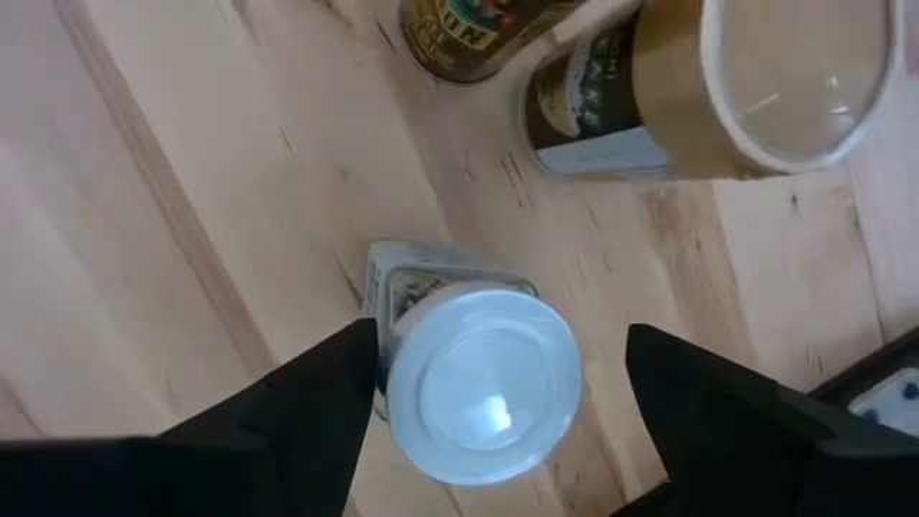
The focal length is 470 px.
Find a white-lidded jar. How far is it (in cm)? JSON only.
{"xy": [480, 356], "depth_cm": 10.0}
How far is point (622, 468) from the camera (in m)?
0.250
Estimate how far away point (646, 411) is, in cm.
9.7
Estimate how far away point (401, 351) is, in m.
0.096
